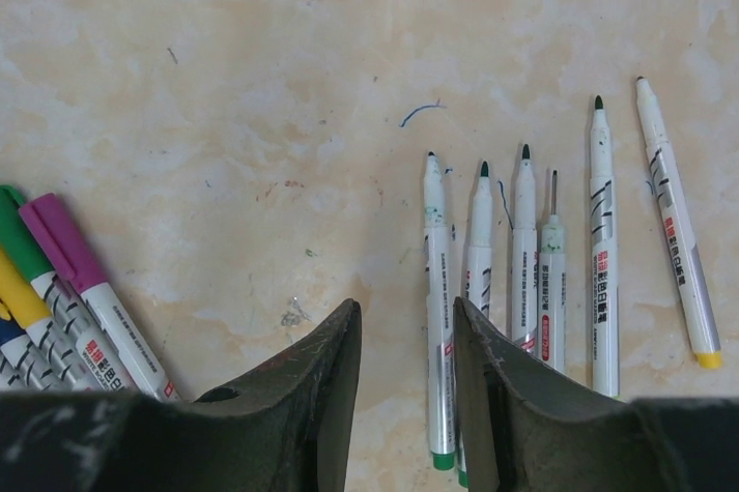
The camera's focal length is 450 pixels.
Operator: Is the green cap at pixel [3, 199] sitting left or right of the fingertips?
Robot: left
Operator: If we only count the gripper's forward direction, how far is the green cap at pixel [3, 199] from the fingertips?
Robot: 44 mm
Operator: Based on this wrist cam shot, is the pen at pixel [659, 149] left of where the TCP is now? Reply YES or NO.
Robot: NO
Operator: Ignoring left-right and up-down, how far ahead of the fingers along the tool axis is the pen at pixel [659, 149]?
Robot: 74 mm
